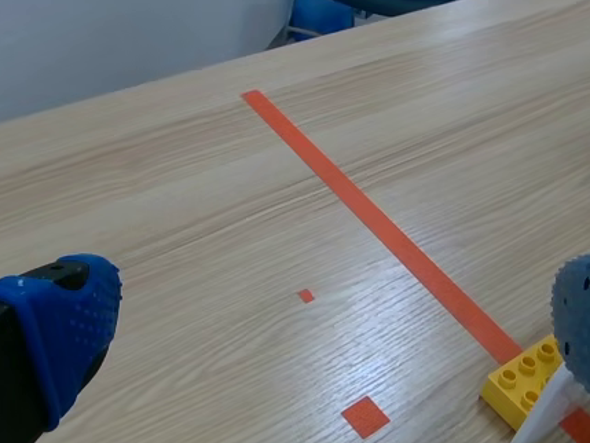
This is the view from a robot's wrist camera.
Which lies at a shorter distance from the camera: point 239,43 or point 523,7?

Point 523,7.

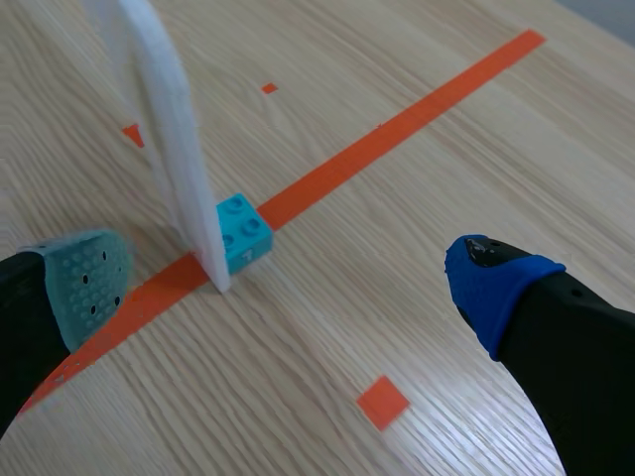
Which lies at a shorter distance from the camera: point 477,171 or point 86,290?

Point 86,290.

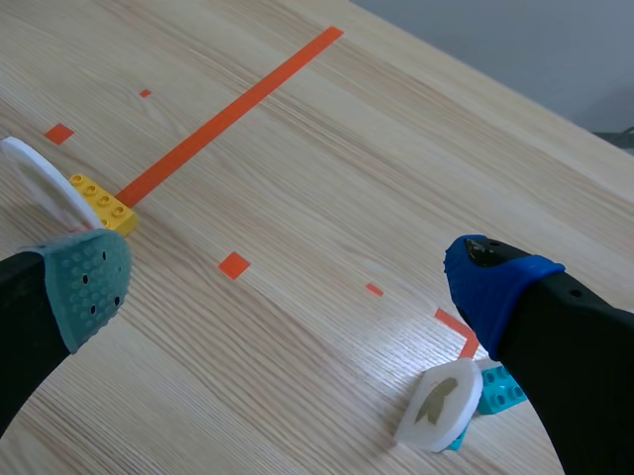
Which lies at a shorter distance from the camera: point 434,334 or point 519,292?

Point 519,292.

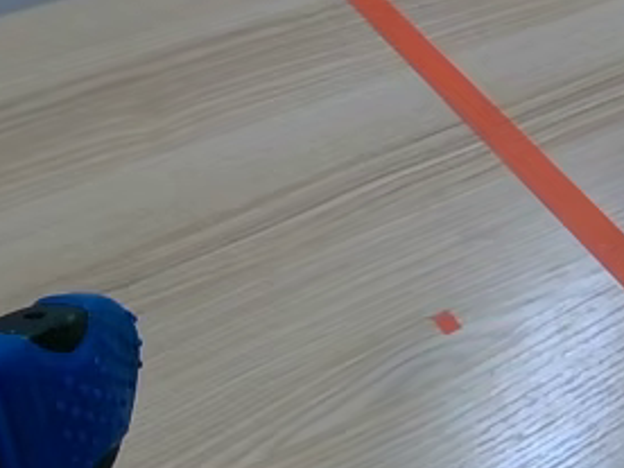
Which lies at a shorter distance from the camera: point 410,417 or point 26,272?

Point 410,417.

